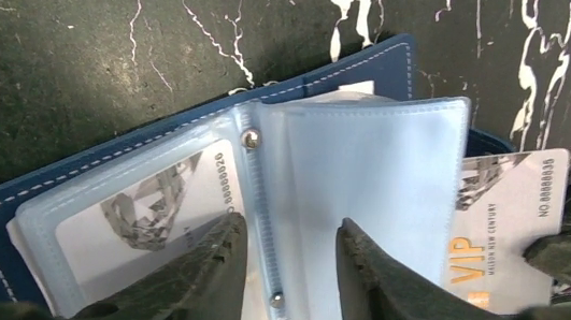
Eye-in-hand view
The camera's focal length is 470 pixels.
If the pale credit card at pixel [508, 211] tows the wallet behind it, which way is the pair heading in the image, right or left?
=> right
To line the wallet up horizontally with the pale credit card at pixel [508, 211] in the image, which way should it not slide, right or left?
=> left
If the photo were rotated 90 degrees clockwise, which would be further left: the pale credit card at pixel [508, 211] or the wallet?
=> the pale credit card
